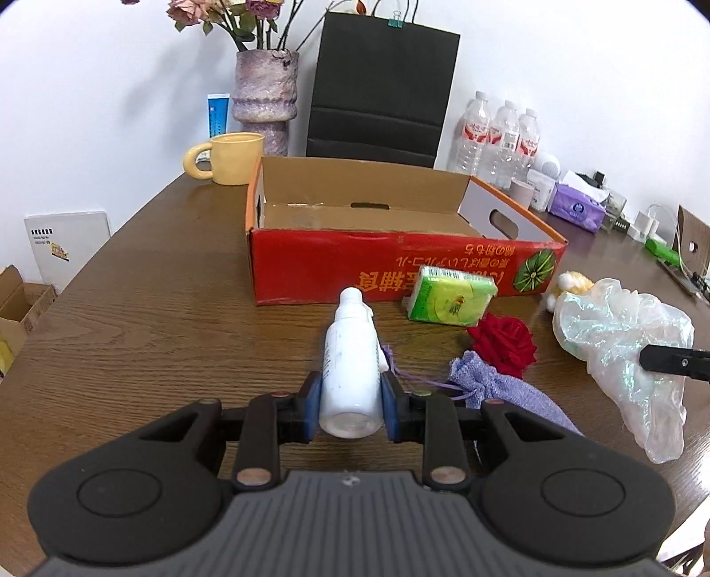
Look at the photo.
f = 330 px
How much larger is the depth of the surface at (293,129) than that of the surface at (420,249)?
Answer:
39.6 cm.
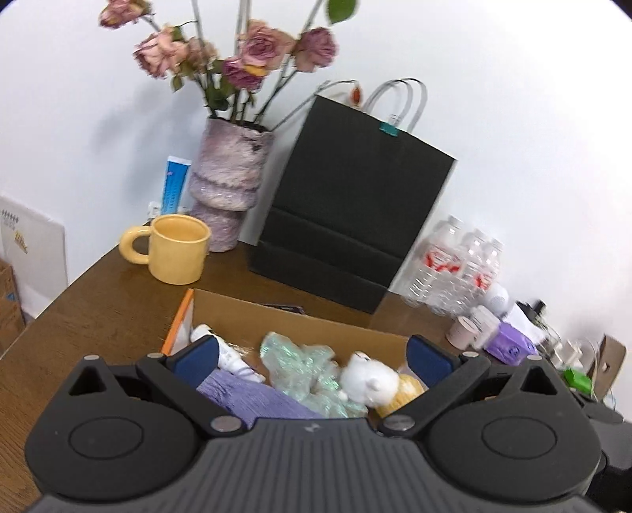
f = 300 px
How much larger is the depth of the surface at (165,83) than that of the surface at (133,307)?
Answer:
14.4 cm.
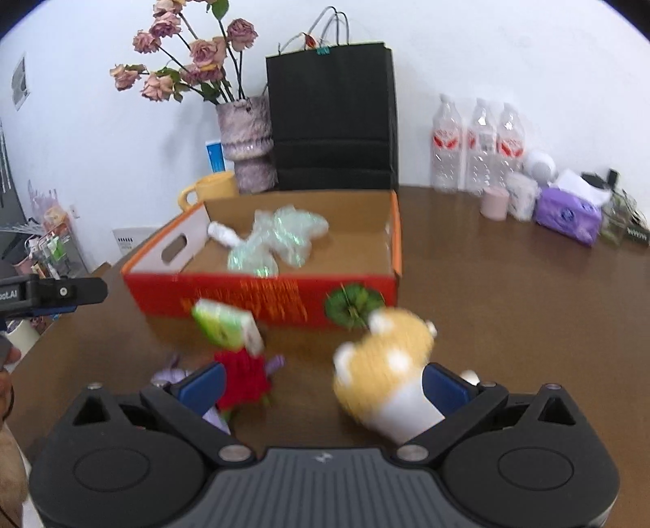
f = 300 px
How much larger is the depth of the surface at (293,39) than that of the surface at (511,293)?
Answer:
18.4 cm.
